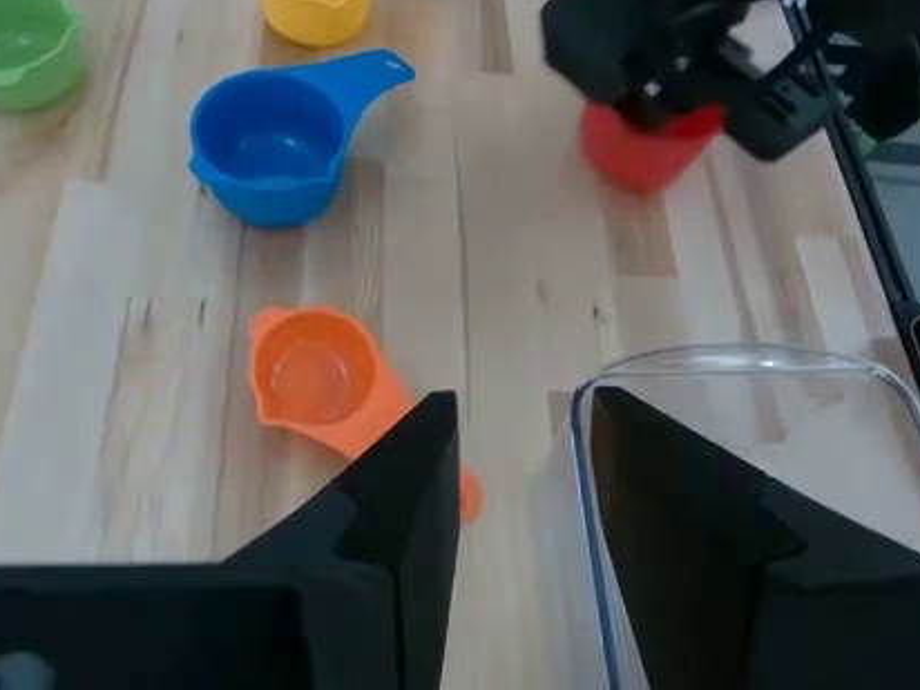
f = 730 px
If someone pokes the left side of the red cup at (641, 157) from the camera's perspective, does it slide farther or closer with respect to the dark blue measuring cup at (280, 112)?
farther
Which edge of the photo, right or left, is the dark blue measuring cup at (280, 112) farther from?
right
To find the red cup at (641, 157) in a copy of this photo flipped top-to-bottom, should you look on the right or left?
right
